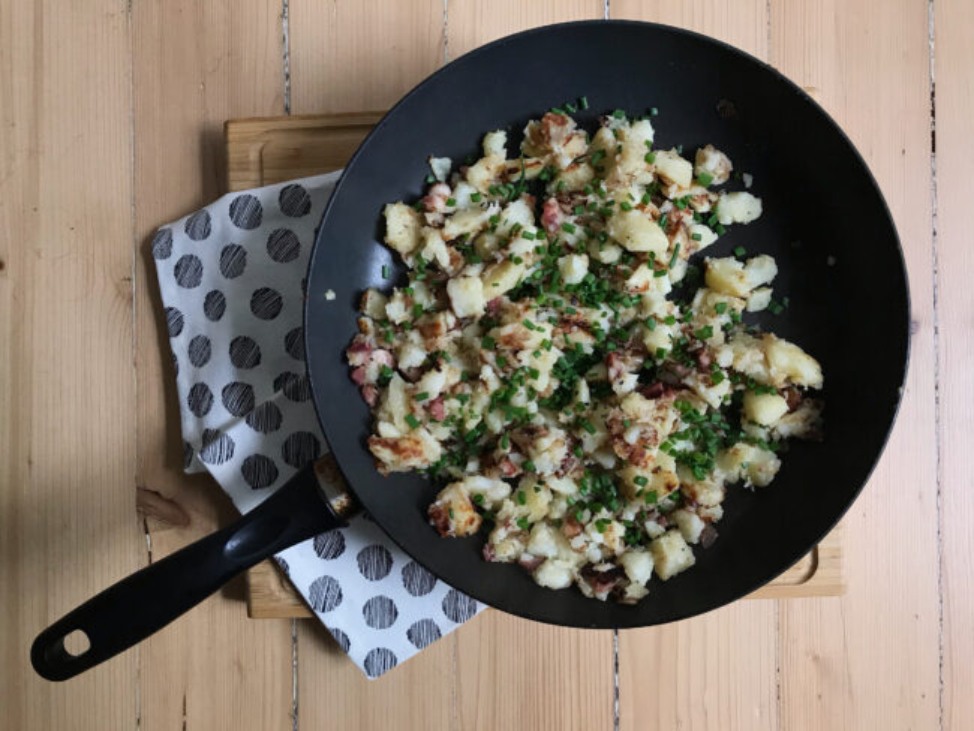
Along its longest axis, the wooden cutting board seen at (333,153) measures 37 cm.
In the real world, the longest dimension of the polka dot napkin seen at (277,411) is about 25 cm.
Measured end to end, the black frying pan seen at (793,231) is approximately 47 cm.
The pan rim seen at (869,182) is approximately 29 cm in width.
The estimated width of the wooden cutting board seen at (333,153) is 26 cm.
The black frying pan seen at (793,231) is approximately 30 cm in width.
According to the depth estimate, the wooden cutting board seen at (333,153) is 67 cm from the camera.
